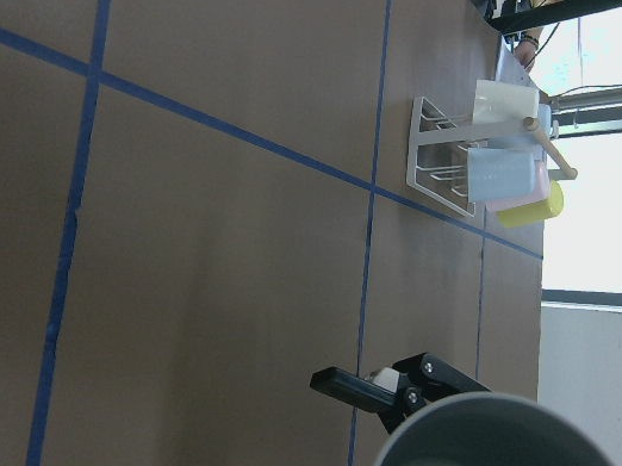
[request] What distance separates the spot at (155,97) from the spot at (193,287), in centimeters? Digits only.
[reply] 16.2
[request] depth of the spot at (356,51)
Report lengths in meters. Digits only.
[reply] 0.685
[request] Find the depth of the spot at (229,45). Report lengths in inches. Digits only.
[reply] 20.3
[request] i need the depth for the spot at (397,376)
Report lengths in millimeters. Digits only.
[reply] 283
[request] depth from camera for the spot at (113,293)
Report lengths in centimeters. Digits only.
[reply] 42.0
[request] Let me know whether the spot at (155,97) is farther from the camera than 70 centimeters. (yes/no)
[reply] no
